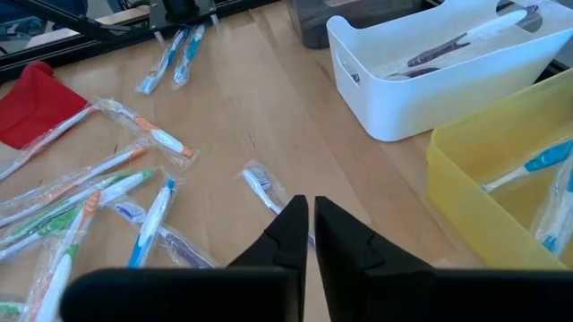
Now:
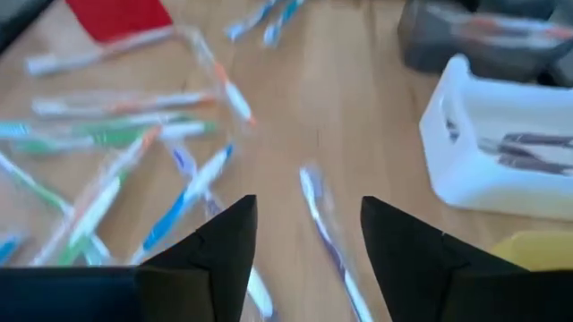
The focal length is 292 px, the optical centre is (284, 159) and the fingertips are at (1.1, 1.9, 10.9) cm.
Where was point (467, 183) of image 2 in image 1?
[387, 112]
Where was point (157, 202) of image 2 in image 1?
[116, 261]
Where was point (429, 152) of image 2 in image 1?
[351, 105]
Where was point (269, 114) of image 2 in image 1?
[201, 139]
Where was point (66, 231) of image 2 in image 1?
out of view
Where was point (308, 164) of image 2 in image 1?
[248, 164]
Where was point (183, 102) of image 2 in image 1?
[116, 163]
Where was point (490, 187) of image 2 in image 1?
[405, 105]
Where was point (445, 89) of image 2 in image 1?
[334, 47]
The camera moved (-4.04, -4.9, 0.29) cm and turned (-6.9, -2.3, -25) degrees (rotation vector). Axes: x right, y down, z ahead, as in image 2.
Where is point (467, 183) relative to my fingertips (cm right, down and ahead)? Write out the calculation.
In image 1: (387, 112)
Lens distortion: small
Corrected for the turn = (387, 112) rotated by (6.9, 2.3, 25) degrees = (420, 128)
Parallax in y = 128 - 183 = -55 px
Pixels from centre = 128 - 159 = -31 px
Depth = (focal length * move down - pixels from centre * move ahead) / parallax = (292 * (-4.9) - (-31) * 0.29) / (-55) = (-1430.8 - (-8.99)) / (-55) = -1421.81 / (-55) = 25.9 cm
Right of the camera = (x - centre x) * depth / focal length = (467 - 284) * 25.9 / 292 = 16.2 cm
Down from the camera = (y - centre y) * depth / focal length = (183 - 159) * 25.9 / 292 = 2.1 cm
Offset = (right, down, depth) - fingertips = (16.2, 2.1, 25.9) - (1.1, 1.9, 10.9) = (15.1, 0.2, 15.0) cm
Would the fingertips close on that exact spot? no
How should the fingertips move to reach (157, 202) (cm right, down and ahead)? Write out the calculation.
In image 1: (116, 261)
Lens distortion: small
Corrected for the turn = (116, 261) rotated by (6.9, 2.3, 25) degrees = (115, 149)
Parallax in y = 149 - 202 = -53 px
Pixels from centre = 149 - 159 = -10 px
Depth = (focal length * move down - pixels from centre * move ahead) / parallax = (292 * (-4.9) - (-10) * 0.29) / (-53) = (-1430.8 - (-2.9)) / (-53) = -1427.9 / (-53) = 26.9 cm
Right of the camera: about -11.9 cm
Down from the camera: about 4.0 cm
Offset = (right, down, depth) - fingertips = (-11.9, 4.0, 26.9) - (1.1, 1.9, 10.9) = (-13.0, 2.1, 16.0) cm
Would the fingertips close on that exact spot? no
